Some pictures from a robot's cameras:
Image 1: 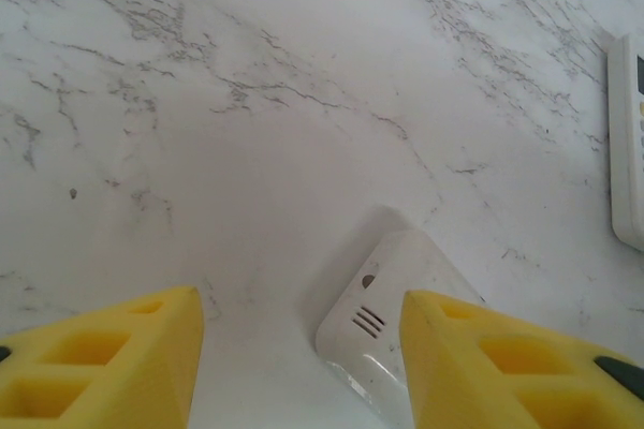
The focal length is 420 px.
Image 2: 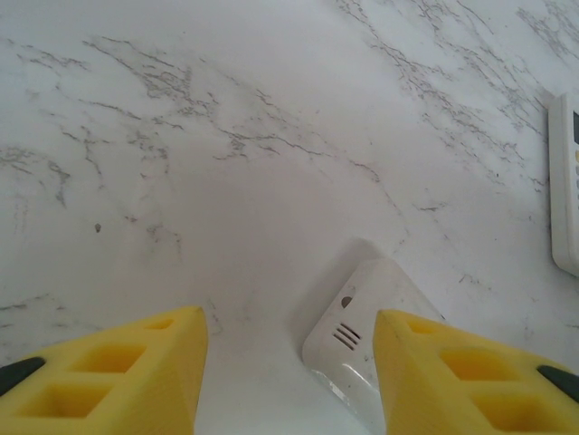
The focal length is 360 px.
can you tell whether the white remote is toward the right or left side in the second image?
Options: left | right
right
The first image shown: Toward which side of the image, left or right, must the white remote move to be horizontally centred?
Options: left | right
left
